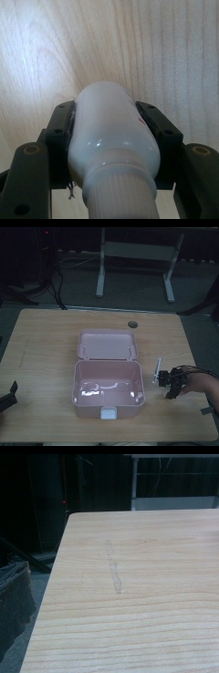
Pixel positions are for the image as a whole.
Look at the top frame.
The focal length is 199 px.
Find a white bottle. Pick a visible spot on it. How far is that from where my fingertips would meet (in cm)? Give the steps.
Where the fingertips would meet: at (100, 120), depth ~ 11.2 cm
White bottle: at (112, 137), depth ~ 6.8 cm
Ahead = object depth - fingertip depth = 6.8 - 11.2 = -4.4 cm
Right of the fingertips ~ 0.1 cm
Down from the fingertips ~ 0.3 cm
Straight-line distance = sqrt(ahead**2 + right**2 + down**2) = sqrt((-4.4)**2 + 0.1**2 + 0.3**2) = 4.4 cm
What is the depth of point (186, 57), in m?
0.12
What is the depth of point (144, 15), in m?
0.11
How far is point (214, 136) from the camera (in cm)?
14.1
